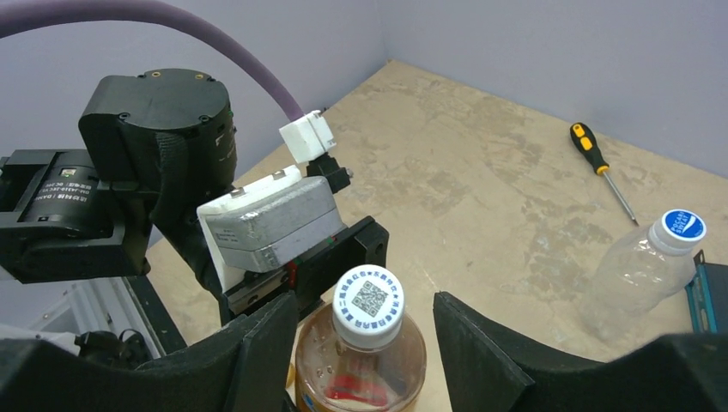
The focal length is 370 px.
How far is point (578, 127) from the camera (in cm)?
60.7
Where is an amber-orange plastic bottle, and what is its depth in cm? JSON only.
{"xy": [360, 351], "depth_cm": 15.5}
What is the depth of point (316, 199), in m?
0.148
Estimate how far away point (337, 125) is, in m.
0.796
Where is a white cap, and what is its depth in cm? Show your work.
Location: (367, 292)
Opposite edges: (368, 264), (368, 348)
Apparent size = 348 - 264 = 84 px
Physical size ≈ 3.3 cm
Depth = focal length * physical size / apparent size = 370 * 3.3 / 84 = 14.5 cm
